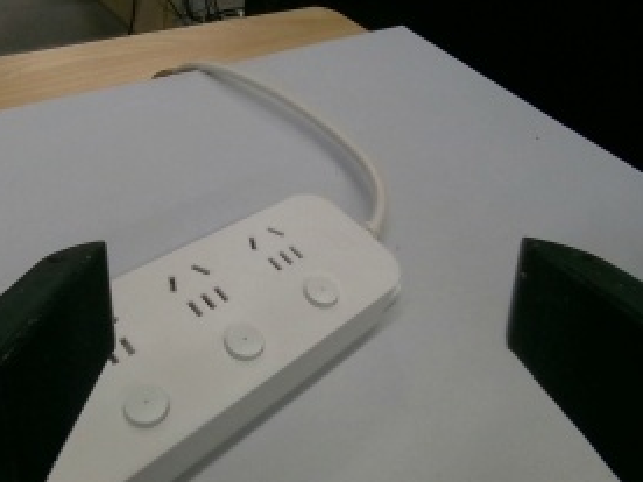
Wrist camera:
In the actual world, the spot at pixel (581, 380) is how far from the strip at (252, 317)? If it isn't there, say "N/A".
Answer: Around 127 mm.
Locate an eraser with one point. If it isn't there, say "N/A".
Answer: N/A
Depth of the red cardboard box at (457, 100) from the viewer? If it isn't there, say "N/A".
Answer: N/A
